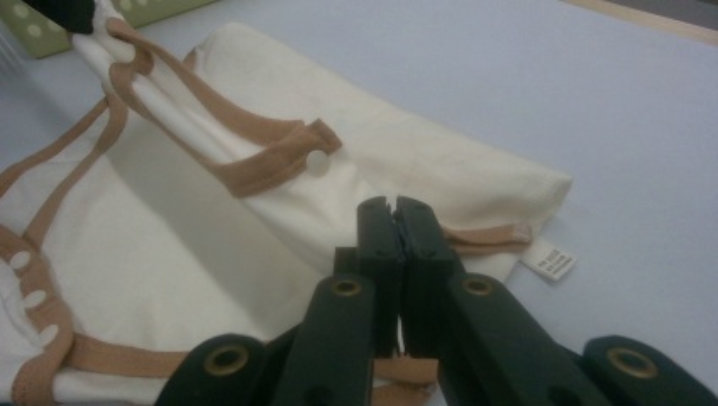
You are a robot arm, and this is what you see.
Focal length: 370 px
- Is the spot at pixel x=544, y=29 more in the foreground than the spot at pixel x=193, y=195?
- No
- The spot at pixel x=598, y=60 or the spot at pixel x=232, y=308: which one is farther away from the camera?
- The spot at pixel x=598, y=60
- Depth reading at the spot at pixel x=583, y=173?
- About 22.0cm
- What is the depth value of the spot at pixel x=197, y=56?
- About 29.1cm
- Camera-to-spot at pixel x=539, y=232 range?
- About 18.9cm
